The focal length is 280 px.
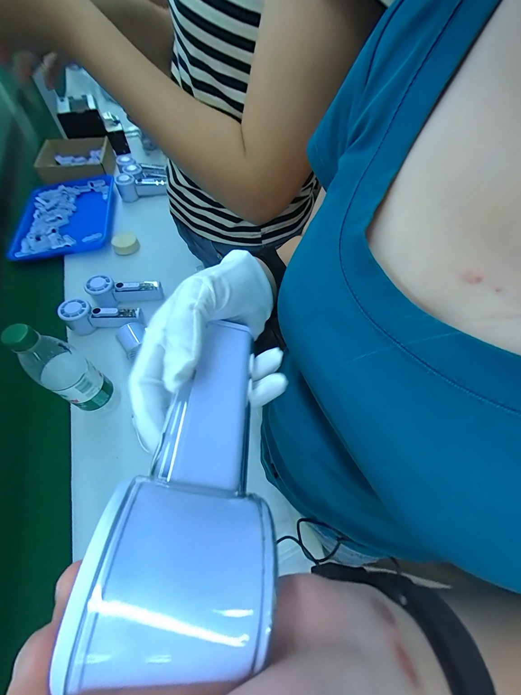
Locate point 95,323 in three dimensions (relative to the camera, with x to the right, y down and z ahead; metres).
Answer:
(-0.346, -0.050, 0.584)

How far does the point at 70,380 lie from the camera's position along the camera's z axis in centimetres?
40.2

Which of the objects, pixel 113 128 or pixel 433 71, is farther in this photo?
pixel 113 128

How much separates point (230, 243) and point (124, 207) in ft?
1.964

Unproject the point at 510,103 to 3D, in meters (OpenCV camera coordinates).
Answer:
(0.103, -0.101, 0.115)

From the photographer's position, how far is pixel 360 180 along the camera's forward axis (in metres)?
0.156

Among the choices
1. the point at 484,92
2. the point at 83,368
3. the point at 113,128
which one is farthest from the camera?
the point at 113,128

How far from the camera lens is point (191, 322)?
0.138 metres

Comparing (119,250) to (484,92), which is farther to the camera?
(119,250)

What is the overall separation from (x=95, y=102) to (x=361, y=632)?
151.2 centimetres

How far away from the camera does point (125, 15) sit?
1.106 feet

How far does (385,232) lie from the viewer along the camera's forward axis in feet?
0.462

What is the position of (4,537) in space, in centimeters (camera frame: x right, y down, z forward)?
(-75.7, 56.0, 82.1)

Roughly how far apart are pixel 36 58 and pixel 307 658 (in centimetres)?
53.9

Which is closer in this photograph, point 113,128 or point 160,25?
point 160,25

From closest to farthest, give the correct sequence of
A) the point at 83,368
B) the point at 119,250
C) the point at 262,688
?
the point at 262,688
the point at 83,368
the point at 119,250

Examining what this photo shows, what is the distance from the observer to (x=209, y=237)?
0.459 metres

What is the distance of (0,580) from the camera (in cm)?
78.0

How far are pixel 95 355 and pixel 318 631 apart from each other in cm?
61.2

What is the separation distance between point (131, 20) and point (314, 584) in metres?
0.597

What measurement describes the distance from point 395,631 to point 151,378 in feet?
0.489

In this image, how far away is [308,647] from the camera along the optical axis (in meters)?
0.086

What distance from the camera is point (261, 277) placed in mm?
209
